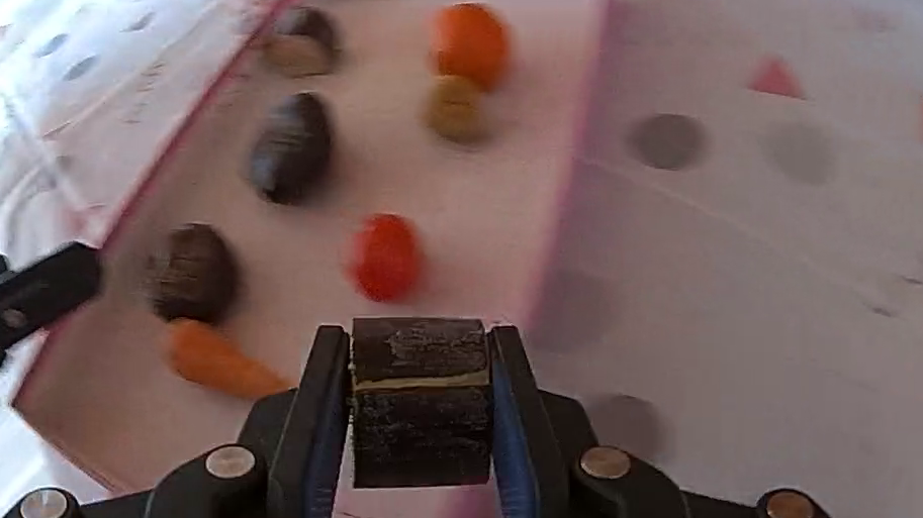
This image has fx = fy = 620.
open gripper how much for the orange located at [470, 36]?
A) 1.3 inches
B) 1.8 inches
A) 1.3 inches
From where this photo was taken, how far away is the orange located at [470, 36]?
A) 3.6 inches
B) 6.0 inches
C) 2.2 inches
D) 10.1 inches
D) 10.1 inches
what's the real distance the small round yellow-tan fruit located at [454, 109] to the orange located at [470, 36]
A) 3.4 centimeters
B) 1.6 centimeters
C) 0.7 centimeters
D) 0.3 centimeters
A) 3.4 centimeters
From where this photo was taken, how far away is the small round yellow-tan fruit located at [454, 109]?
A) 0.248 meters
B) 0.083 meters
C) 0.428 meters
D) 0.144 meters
A) 0.248 meters
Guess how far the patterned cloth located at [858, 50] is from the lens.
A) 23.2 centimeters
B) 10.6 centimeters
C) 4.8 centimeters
A) 23.2 centimeters
